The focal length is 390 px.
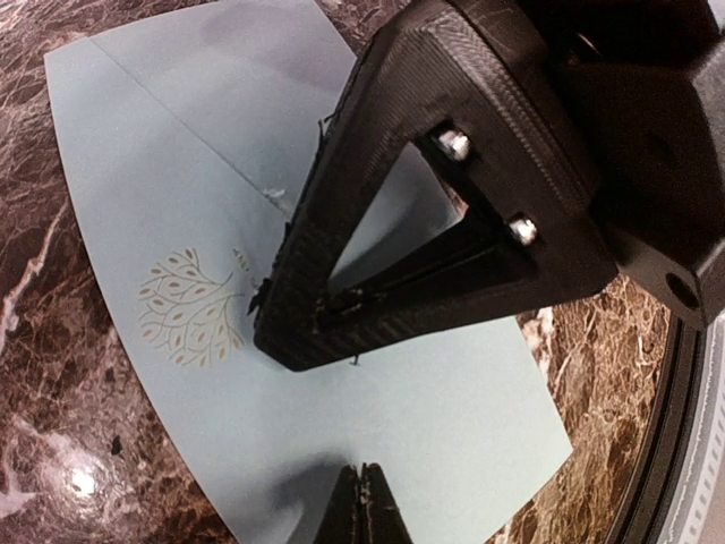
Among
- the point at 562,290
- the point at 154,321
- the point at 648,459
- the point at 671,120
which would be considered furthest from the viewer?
the point at 648,459

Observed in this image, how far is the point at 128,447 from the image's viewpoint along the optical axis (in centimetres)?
8.1

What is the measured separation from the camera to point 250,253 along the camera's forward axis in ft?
0.340

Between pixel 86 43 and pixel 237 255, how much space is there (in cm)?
10.3

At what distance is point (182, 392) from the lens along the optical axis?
0.291ft

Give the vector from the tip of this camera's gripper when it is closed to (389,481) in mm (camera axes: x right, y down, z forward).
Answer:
(8, 5, 7)

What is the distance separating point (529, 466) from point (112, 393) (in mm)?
133

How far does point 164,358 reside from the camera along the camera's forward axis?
0.293ft

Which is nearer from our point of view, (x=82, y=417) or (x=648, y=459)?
(x=82, y=417)

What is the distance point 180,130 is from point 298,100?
0.041 meters

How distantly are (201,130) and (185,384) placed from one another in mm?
74

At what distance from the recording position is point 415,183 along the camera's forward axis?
0.128m

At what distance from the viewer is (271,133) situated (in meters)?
0.115

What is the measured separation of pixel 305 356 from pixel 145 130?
0.082 metres

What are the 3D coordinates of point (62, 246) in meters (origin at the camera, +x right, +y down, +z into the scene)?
(-0.080, -0.008, 0.087)

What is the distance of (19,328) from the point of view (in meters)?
0.077

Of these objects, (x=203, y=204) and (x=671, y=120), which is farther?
(x=203, y=204)

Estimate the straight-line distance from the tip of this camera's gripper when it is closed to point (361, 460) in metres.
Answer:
0.007

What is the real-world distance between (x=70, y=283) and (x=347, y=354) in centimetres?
7.6

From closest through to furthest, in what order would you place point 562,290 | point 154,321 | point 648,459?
point 562,290 < point 154,321 < point 648,459

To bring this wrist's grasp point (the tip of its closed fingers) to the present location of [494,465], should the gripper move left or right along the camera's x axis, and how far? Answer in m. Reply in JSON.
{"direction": "right", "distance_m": 0.044}

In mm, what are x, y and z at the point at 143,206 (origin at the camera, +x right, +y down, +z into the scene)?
(-58, -19, 97)

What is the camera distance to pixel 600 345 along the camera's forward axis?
5.62 inches

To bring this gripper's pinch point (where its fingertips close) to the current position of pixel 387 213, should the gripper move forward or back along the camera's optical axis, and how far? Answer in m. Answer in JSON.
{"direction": "forward", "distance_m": 0.029}

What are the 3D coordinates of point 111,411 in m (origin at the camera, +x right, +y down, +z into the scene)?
(-0.062, 0.035, 0.082)

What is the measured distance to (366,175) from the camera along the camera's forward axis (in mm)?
62

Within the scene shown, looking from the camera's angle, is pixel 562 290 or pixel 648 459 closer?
pixel 562 290
